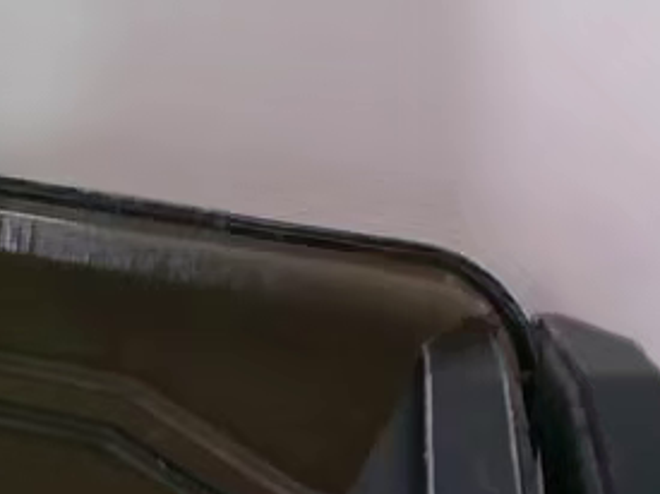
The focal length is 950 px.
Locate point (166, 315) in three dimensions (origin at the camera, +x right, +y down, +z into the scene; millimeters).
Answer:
(-18, 8, 105)

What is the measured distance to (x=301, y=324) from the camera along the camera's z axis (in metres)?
0.102

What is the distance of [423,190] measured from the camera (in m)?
0.109

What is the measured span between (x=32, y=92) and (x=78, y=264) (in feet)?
0.085

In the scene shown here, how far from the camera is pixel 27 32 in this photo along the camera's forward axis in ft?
0.402

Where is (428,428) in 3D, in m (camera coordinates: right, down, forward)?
(0.008, 0.014, 0.073)

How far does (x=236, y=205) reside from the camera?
111mm

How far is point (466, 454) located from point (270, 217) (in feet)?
0.156

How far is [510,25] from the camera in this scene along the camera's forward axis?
11.3 cm

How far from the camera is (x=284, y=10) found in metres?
0.118

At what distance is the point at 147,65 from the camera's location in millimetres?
118

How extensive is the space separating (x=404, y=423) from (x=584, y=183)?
46 millimetres

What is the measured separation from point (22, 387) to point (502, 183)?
5.9 centimetres

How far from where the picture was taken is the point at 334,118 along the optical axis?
0.113 m

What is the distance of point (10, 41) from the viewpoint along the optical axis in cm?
12.2

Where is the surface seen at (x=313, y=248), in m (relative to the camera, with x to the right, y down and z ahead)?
(-0.002, 0.000, 0.104)
